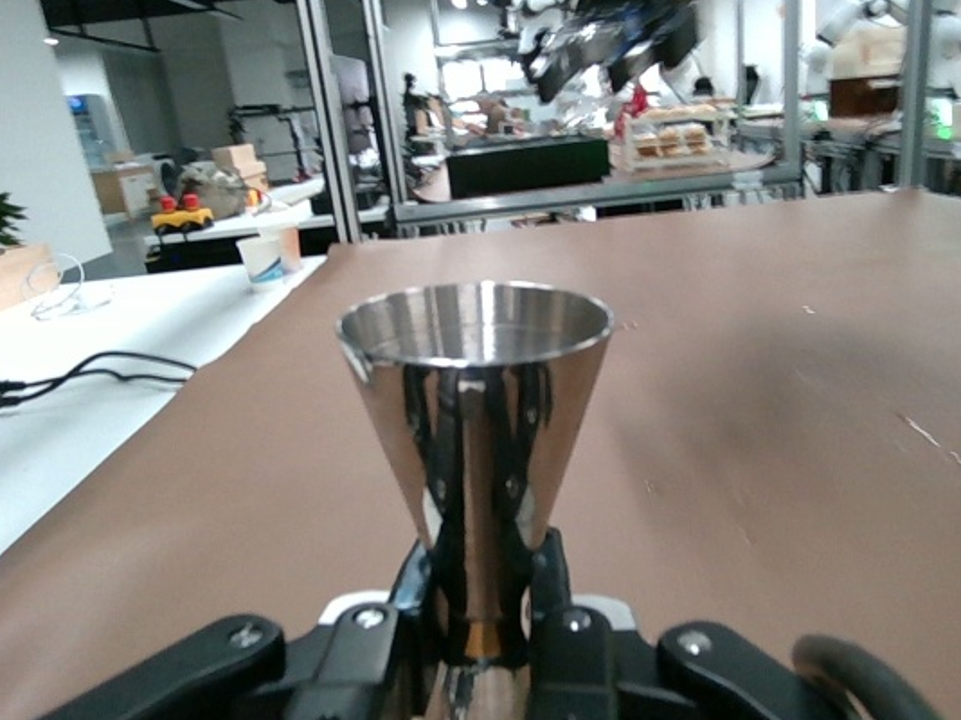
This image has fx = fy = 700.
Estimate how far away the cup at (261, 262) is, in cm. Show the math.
Actual size ≈ 8.8 cm
Edge pixels: (257, 236), (267, 289)
Apparent size = √((267 − 257)² + (289 − 236)²) = 54 px
Distance from the camera = focal length × actual size / apparent size = 700 × 8.8 / 54 = 114.1 cm
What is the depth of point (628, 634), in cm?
12.4
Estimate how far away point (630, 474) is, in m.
0.477
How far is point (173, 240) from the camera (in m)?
1.956
